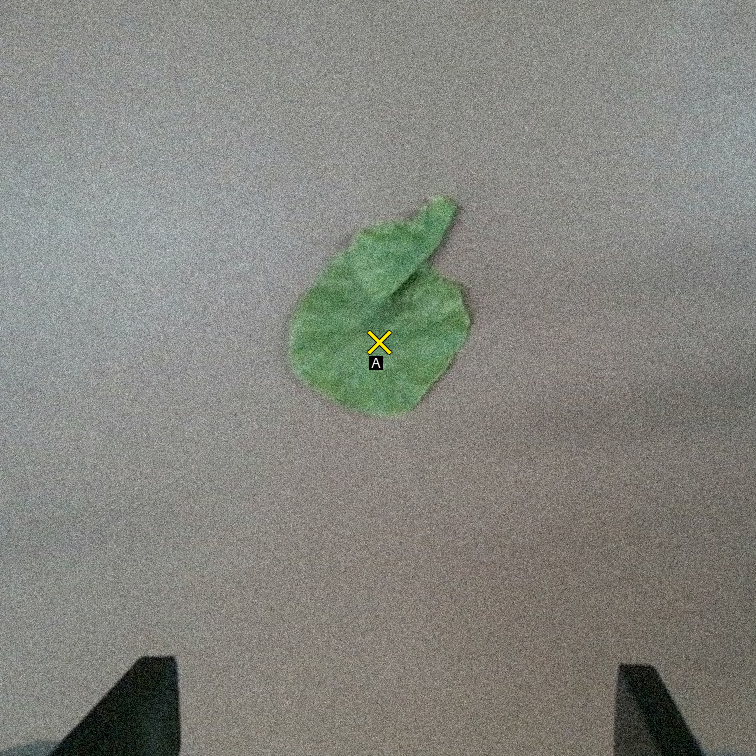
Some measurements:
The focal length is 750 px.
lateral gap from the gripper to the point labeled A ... 3.3 cm to the left
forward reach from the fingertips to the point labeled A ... 32.7 cm
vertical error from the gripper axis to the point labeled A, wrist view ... 8.3 cm up
